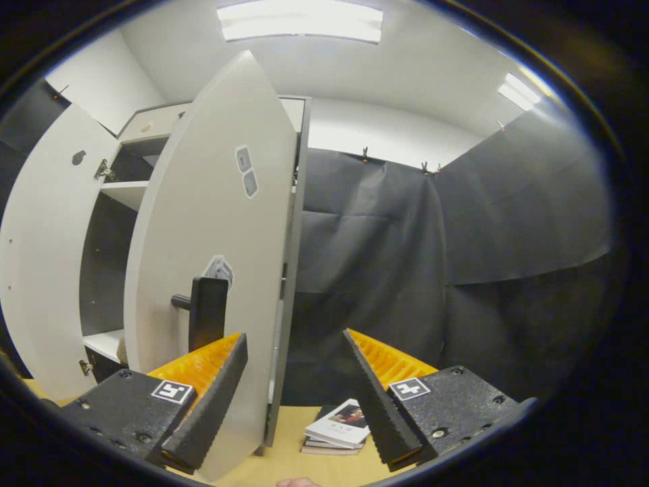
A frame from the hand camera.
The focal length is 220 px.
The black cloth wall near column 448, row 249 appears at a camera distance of 92.0 centimetres.
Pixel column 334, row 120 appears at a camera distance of 136.4 centimetres.
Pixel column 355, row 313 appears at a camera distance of 87.0 centimetres.
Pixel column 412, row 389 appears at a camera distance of 6.5 centimetres.
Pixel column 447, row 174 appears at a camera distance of 96.0 centimetres.
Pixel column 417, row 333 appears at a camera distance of 85.7 centimetres.
